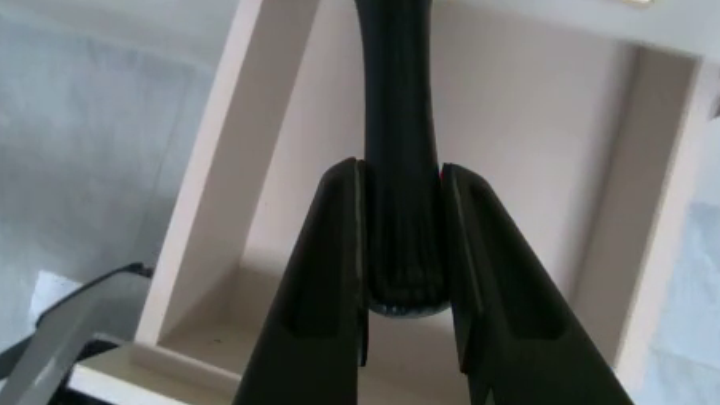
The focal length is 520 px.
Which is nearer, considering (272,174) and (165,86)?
(272,174)

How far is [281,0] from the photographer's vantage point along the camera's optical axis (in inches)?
16.91

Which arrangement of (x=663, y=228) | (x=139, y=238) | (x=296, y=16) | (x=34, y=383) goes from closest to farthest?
(x=663, y=228), (x=296, y=16), (x=34, y=383), (x=139, y=238)

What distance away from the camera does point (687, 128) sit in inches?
14.77

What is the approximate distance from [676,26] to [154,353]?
425 millimetres

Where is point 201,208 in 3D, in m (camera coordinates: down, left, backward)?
(0.004, 0.122, -0.405)

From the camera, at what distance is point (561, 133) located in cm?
51.6

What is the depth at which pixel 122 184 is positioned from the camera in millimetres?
996

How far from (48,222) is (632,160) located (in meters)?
1.019

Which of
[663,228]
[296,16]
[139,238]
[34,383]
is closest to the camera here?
[663,228]

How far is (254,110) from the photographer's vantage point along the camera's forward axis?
1.465 feet

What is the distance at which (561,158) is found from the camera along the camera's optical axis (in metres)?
0.516

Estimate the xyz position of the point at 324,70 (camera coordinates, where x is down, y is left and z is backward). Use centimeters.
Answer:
(-13.4, 3.6, -52.9)

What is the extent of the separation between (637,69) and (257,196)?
0.397 meters

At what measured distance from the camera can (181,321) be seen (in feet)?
1.406

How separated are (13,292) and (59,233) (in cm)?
15.1

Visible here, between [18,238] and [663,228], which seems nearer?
[663,228]

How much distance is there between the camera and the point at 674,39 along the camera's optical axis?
1.082ft

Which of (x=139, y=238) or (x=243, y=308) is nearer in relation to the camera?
(x=243, y=308)

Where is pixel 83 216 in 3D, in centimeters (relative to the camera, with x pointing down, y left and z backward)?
(2.6, 53.1, -100.5)

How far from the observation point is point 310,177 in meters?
0.532

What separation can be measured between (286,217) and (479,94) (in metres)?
0.234

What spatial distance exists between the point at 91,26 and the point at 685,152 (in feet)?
2.711
